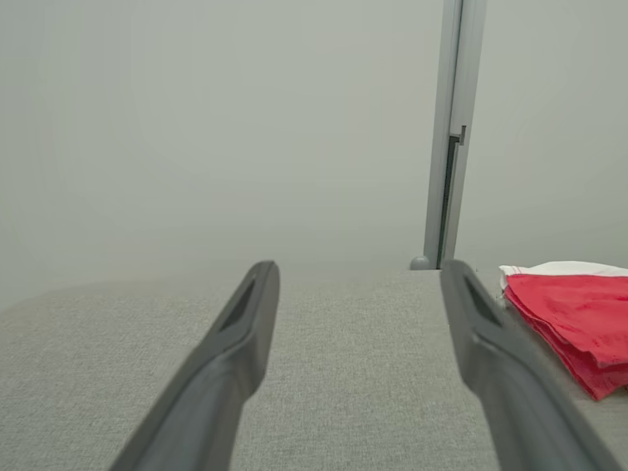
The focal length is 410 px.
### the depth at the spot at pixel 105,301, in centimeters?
46.3 cm

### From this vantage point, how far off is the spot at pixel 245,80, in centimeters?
72.0 cm

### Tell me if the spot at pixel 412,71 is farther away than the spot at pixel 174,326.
yes

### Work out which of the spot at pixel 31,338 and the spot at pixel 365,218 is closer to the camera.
the spot at pixel 31,338

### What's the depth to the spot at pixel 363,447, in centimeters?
24.9 cm

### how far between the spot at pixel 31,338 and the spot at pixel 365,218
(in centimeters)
55.2 cm

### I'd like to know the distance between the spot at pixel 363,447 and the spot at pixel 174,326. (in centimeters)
22.5 cm

